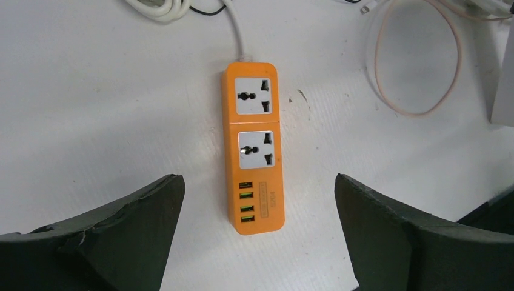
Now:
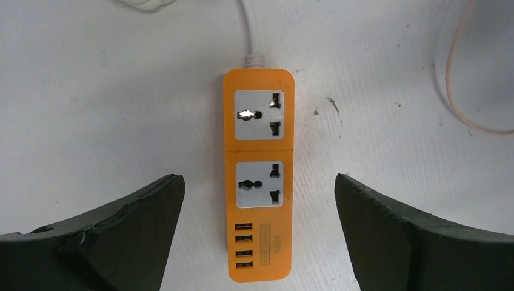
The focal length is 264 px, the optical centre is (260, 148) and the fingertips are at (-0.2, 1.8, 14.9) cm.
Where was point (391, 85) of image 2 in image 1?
[341, 81]
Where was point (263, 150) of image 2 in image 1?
[258, 122]
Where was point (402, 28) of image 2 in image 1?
[342, 42]
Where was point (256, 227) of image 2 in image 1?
[256, 184]
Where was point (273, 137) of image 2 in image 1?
[264, 112]
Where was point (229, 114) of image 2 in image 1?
[232, 95]
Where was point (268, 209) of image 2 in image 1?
[264, 169]
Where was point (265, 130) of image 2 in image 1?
[259, 107]
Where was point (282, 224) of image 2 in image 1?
[276, 181]
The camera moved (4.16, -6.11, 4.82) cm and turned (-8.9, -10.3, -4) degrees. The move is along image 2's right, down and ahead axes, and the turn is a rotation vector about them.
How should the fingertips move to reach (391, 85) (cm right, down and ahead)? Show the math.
Match in image 1: (341, 81)
Lens distortion: small
Without the rotation = (341, 81) rotated by (8.9, 10.3, 4) degrees = (410, 36)
Shift in y = 36 - 85 = -49 px
Pixels from centre = 36 - 148 = -112 px
Depth = (focal length * move down - pixels from centre * move ahead) / shift = (264 * (-6.11) - (-112) * 4.82) / (-49) = (-1613.04 - (-539.84)) / (-49) = -1073.2 / (-49) = 21.9 cm
Right of the camera = (x - centre x) * depth / focal length = (391 - 260) * 21.9 / 264 = 10.9 cm
Down from the camera = (y - centre y) * depth / focal length = (85 - 148) * 21.9 / 264 = -5.2 cm
Offset = (right, down, depth) - fingertips = (10.9, -5.2, 21.9) - (-0.2, 1.8, 14.9) = (11.1, -7.0, 7.0) cm
Is that point where the fingertips would close? no
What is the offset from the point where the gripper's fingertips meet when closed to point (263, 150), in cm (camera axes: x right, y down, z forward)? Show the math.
Match in image 1: (258, 122)
Lens distortion: small
Without the rotation = (258, 122) rotated by (8.9, 10.3, 4) degrees = (310, 80)
Shift in y = 80 - 150 = -70 px
Pixels from centre = 80 - 148 = -68 px
Depth = (focal length * move down - pixels from centre * move ahead) / shift = (264 * (-6.11) - (-68) * 4.82) / (-70) = (-1613.04 - (-327.76)) / (-70) = -1285.28 / (-70) = 18.4 cm
Right of the camera = (x - centre x) * depth / focal length = (263 - 260) * 18.4 / 264 = 0.2 cm
Down from the camera = (y - centre y) * depth / focal length = (150 - 148) * 18.4 / 264 = 0.1 cm
Offset = (right, down, depth) - fingertips = (0.2, 0.1, 18.4) - (-0.2, 1.8, 14.9) = (0.4, -1.7, 3.5) cm
Is that point where the fingertips would close? no
